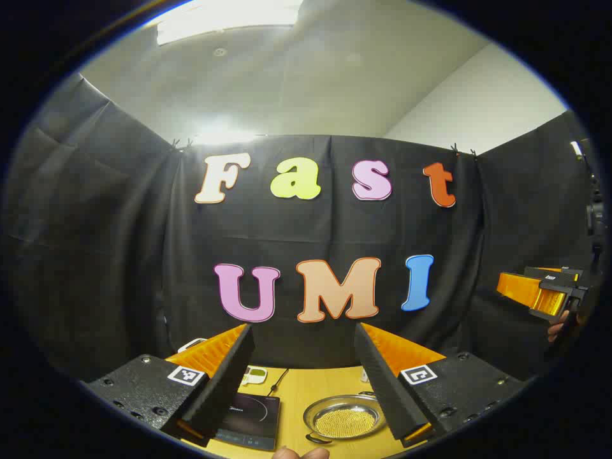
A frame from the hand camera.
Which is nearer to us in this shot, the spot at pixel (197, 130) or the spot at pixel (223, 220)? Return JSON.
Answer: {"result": "spot at pixel (223, 220)"}
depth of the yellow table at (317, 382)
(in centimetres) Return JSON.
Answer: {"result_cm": 63.3}
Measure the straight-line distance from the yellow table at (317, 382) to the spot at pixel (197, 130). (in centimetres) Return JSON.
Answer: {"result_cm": 315.2}
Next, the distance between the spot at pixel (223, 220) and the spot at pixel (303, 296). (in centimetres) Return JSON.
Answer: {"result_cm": 51.8}
